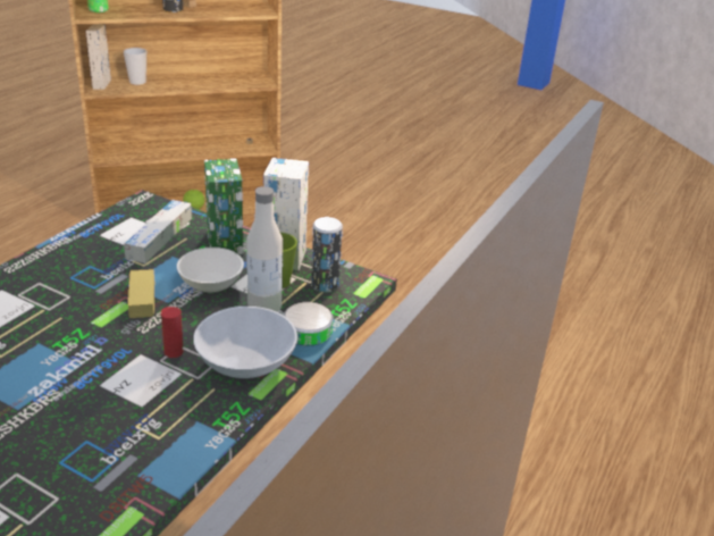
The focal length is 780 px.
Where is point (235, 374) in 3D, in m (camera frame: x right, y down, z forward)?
(-0.185, 0.161, 1.187)

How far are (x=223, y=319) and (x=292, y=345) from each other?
135 millimetres

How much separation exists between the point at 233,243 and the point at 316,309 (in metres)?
0.28

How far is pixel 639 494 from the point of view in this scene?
1885 millimetres

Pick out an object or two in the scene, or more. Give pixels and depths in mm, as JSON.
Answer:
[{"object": "box", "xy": [157, 232], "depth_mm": 1526}, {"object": "cylinder", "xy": [171, 332], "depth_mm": 1237}, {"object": "block", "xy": [141, 294], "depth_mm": 1361}, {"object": "bowl", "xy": [210, 268], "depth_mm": 1477}]

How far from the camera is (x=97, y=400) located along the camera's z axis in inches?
46.08

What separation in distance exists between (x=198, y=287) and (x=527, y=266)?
0.62m

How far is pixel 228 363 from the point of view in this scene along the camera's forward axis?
4.114 feet

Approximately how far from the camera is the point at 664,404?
7.097 feet

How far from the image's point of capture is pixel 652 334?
2.44 meters

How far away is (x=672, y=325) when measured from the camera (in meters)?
2.49

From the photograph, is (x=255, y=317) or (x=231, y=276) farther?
(x=231, y=276)

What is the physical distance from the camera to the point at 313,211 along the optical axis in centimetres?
298.0

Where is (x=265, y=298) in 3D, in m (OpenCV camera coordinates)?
(-0.161, 0.052, 1.358)

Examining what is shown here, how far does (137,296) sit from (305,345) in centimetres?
31.0

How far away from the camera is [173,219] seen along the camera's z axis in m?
1.57
